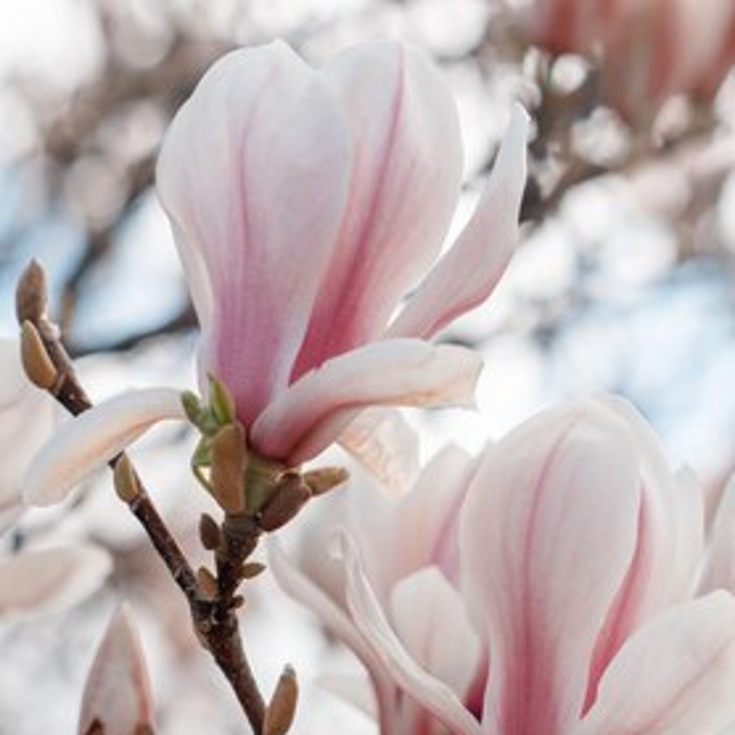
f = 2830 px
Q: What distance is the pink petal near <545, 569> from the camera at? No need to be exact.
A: It's about 54 centimetres away.
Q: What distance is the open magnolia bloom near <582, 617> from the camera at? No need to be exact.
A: It's about 54 centimetres away.
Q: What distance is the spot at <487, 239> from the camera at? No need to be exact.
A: It's about 52 centimetres away.
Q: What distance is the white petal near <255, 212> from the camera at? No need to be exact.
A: It's about 52 centimetres away.
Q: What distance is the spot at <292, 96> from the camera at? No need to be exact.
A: It's about 52 centimetres away.
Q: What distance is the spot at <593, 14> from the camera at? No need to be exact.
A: It's about 88 centimetres away.
